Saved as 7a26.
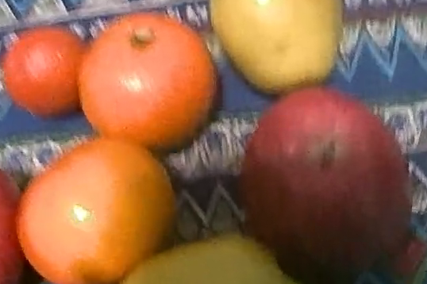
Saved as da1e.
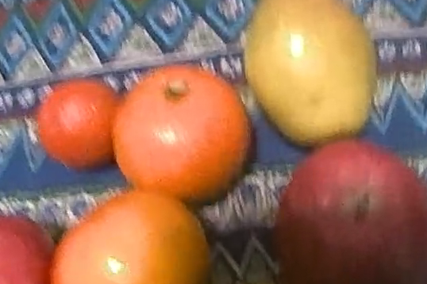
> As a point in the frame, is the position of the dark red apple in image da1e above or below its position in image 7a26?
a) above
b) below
b
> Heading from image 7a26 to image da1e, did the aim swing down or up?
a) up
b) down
a
